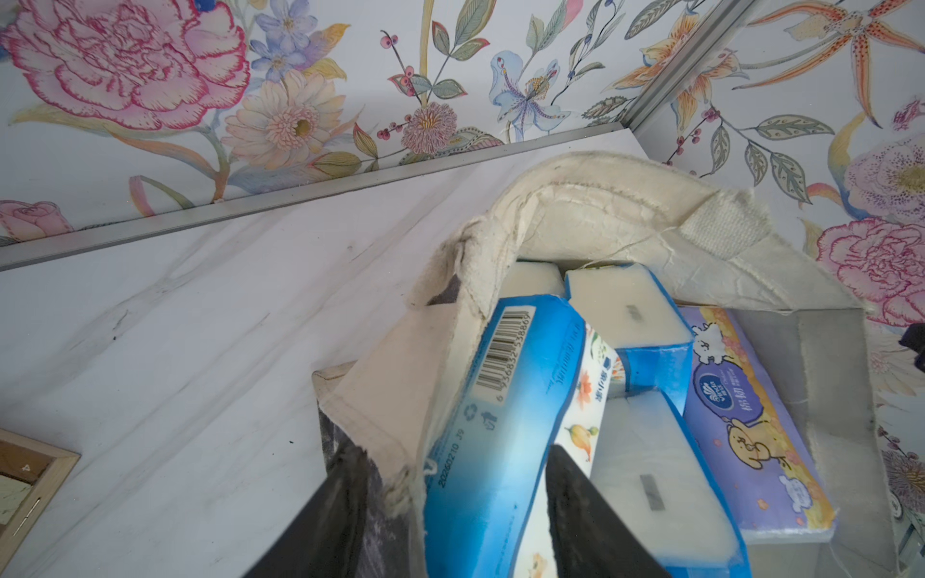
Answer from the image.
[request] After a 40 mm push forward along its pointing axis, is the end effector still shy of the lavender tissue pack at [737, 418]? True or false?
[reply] True
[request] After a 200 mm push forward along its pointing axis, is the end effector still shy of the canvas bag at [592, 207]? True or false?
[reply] False
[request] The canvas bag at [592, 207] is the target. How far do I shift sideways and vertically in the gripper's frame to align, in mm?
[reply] right: 87 and up: 33
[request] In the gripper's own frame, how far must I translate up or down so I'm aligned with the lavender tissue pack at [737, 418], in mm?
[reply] down: 78
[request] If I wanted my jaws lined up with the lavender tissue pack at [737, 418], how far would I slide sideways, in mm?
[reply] right: 178
